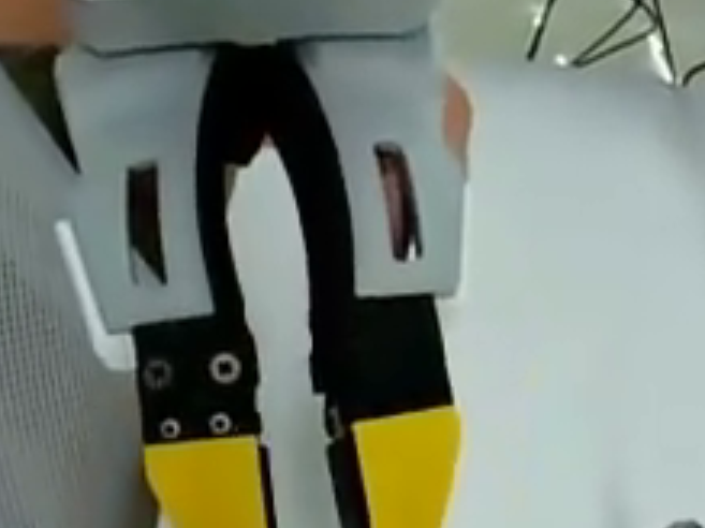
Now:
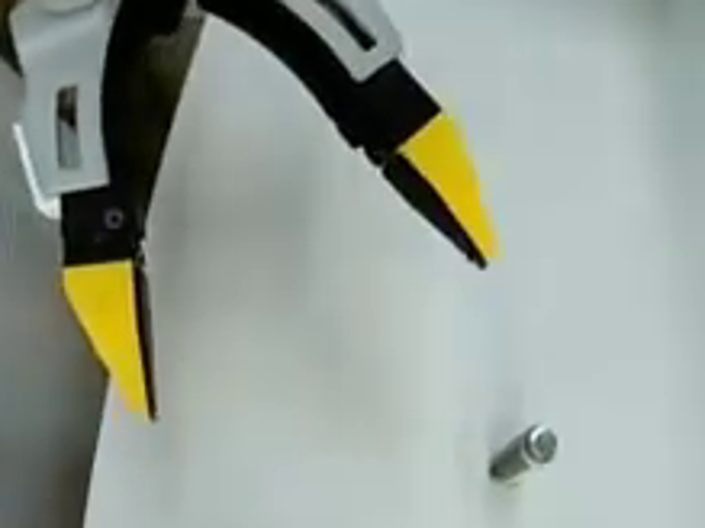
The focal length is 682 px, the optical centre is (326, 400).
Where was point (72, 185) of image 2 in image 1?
moved
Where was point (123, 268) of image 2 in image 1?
moved
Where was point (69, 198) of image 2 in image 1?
moved
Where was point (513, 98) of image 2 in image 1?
[573, 211]
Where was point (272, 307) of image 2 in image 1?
hidden
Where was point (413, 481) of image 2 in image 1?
out of view
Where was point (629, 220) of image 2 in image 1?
out of view
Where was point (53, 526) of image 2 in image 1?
out of view
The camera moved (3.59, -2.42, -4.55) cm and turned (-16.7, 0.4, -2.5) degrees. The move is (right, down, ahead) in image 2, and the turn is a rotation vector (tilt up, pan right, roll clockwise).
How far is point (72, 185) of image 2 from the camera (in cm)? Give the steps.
In image 1: it moved, so can't triangulate
Estimated depth ≈ 17.7 cm
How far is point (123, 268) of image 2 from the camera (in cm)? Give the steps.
In image 1: it moved, so can't triangulate
Estimated depth ≈ 18.2 cm
